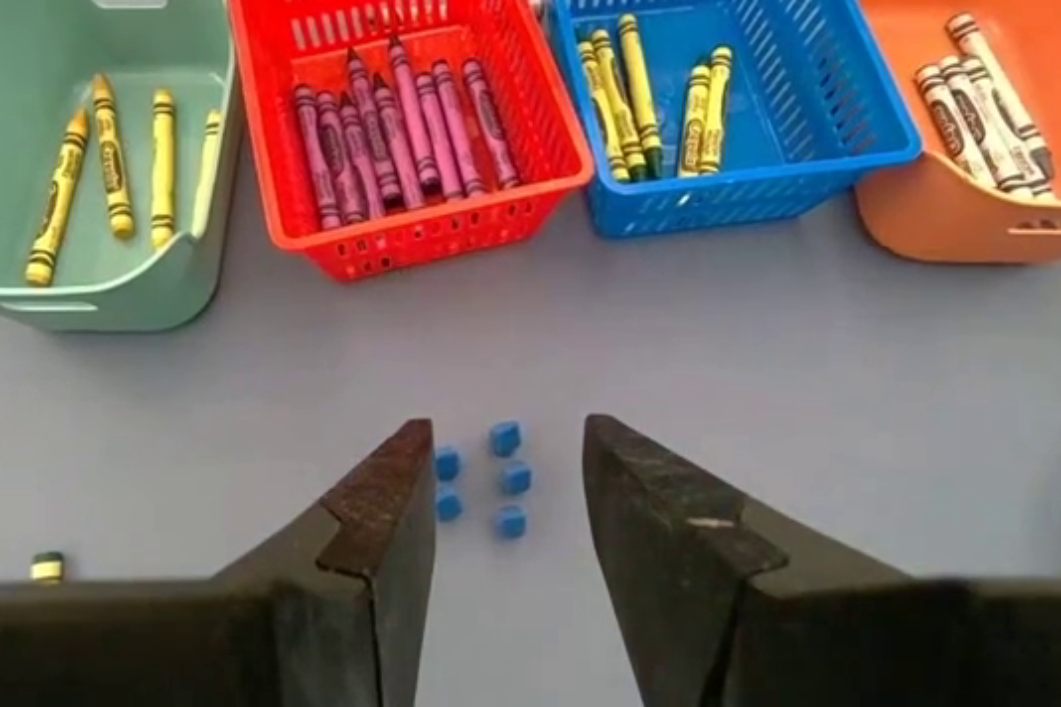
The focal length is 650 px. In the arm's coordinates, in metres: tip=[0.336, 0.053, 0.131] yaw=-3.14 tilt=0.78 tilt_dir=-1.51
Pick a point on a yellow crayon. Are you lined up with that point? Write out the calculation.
Yellow crayon: at (38, 273)
Going straight down, the gripper lands at: (495, 553)
Error right in the picture ≈ -0.185 m
Error up in the picture ≈ 0.107 m
Picture right, in the arm's axes = (cos(yaw), sin(yaw)) = (cos(-3.14), sin(-3.14)) = (-1.000, -0.002)
Picture up, in the arm's axes = (-sin(yaw), cos(yaw)) = (0.002, -1.000)
Move = error right × picture right + error up × picture up = -0.185 × (-1.000, -0.002) + 0.107 × (0.002, -1.000) = (0.185, -0.107) m
Goal = tip + move = (0.336, 0.053) + (0.185, -0.107) = (0.521, -0.054) m
Length of the move = √(0.185² + (-0.107)²) = 0.214 m
Lined up (within 0.02 m)? 0.214 ≥ 0.02, so no
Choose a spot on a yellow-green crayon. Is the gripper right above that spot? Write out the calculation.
Yellow-green crayon: at (630, 38)
Going straight down, the gripper lands at: (495, 553)
Error right in the picture ≈ 0.068 m
Error up in the picture ≈ 0.227 m
Picture right, in the arm's axes = (cos(yaw), sin(yaw)) = (cos(-3.14), sin(-3.14)) = (-1.000, -0.002)
Picture up, in the arm's axes = (-sin(yaw), cos(yaw)) = (0.002, -1.000)
Move = error right × picture right + error up × picture up = 0.068 × (-1.000, -0.002) + 0.227 × (0.002, -1.000) = (-0.068, -0.227) m
Goal = tip + move = (0.336, 0.053) + (-0.068, -0.227) = (0.268, -0.174) m
Length of the move = √((-0.068)² + (-0.227)²) = 0.237 m
Lined up (within 0.02 m)? 0.237 ≥ 0.02, so no
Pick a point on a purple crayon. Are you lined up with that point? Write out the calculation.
Purple crayon: at (475, 80)
Going straight down, the gripper lands at: (495, 553)
Error right in the picture ≈ -0.005 m
Error up in the picture ≈ 0.205 m
Picture right, in the arm's axes = (cos(yaw), sin(yaw)) = (cos(-3.14), sin(-3.14)) = (-1.000, -0.002)
Picture up, in the arm's axes = (-sin(yaw), cos(yaw)) = (0.002, -1.000)
Move = error right × picture right + error up × picture up = -0.005 × (-1.000, -0.002) + 0.205 × (0.002, -1.000) = (0.005, -0.205) m
Goal = tip + move = (0.336, 0.053) + (0.005, -0.205) = (0.341, -0.152) m
Length of the move = √(0.005² + (-0.205)²) = 0.205 m
Lined up (within 0.02 m)? 0.205 ≥ 0.02, so no
